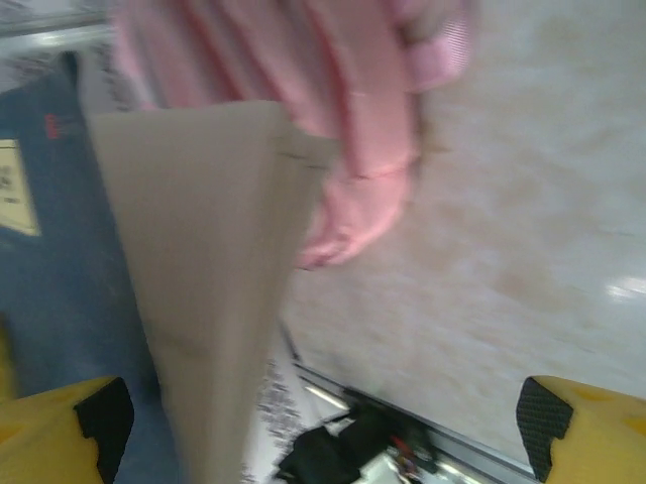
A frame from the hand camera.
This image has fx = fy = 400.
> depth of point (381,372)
Point (381,372) sits about 49.5cm away.
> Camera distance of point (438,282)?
Estimated at 33.2cm.
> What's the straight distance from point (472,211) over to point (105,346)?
I'd say 23.2cm.
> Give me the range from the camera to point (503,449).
Approximately 35.0cm.
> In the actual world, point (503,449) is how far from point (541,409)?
Around 32.3cm, point to point.
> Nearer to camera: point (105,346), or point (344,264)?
Point (105,346) is closest.
